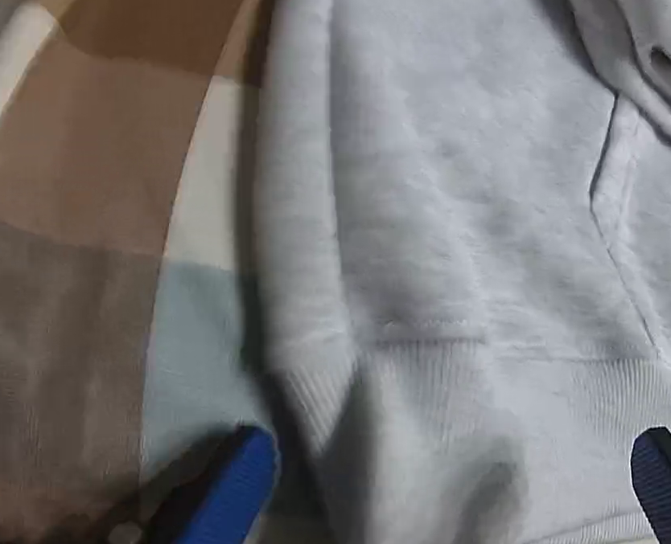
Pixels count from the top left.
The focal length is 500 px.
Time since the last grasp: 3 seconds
Range to the spot at pixel (316, 206)? Round it. Use a full sentence. Answer: The distance from the camera to the spot at pixel (316, 206) comes out to 14 cm.
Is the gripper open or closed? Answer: The gripper is open.
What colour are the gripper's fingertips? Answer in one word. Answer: Blue
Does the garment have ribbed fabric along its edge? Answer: Yes, it does.
Is the spot at pixel (274, 142) or the checked bed cover at (73, 251) the nearer one? Use a full sentence. Answer: Of the spot at pixel (274, 142) and the checked bed cover at (73, 251), the shallower in depth is the checked bed cover at (73, 251).
What's the length of the vector from the checked bed cover at (73, 251) to the spot at pixel (488, 340)? Round it. Use a full sentence. Answer: A straight line from the checked bed cover at (73, 251) to the spot at pixel (488, 340) would be 12 cm long.
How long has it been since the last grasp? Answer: 3 seconds
Between the spot at pixel (64, 380) and the spot at pixel (488, 340), which is at greater depth? Use a full sentence. Answer: In this photo, of the spot at pixel (64, 380) and the spot at pixel (488, 340), the more distant one is the spot at pixel (488, 340).
